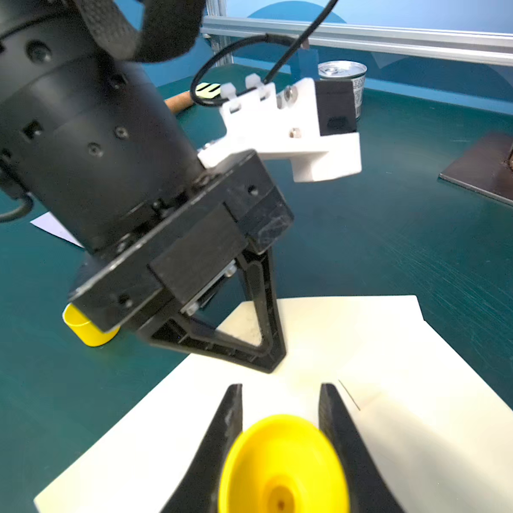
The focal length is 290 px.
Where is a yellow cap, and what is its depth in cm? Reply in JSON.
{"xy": [281, 474], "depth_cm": 7.2}
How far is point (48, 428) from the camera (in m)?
0.16
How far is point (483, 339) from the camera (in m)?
0.19
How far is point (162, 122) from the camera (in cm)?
10.6
